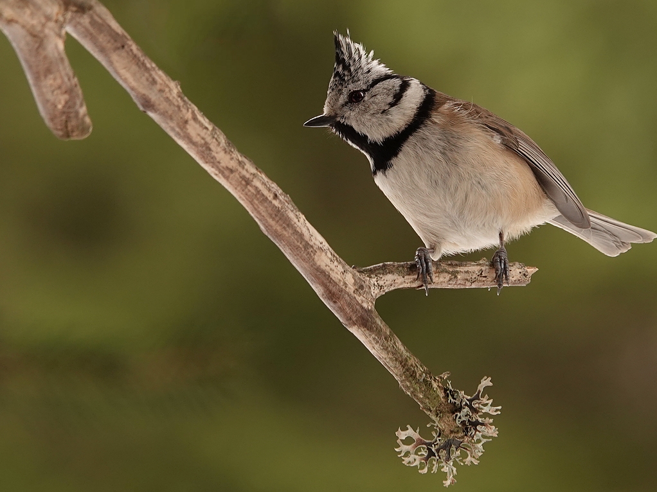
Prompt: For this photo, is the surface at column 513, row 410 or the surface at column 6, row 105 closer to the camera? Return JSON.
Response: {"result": "surface at column 6, row 105"}

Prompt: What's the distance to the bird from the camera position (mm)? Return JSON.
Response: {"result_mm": 279}

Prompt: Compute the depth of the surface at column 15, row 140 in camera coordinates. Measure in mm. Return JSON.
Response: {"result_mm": 285}

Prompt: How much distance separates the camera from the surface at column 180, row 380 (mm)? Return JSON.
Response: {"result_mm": 255}

